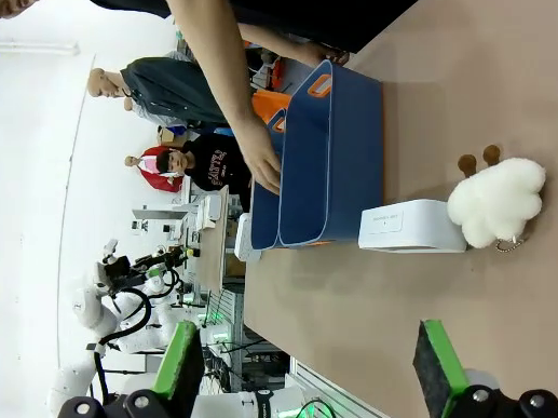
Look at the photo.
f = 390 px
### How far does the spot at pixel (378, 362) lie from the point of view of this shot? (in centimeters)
51.5cm

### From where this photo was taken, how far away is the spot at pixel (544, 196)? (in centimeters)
29.5cm

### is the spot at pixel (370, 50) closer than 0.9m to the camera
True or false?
true

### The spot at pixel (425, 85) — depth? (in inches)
18.9in

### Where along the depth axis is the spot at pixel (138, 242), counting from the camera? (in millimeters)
5324mm

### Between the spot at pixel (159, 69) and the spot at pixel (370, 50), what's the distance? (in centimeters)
170.4cm

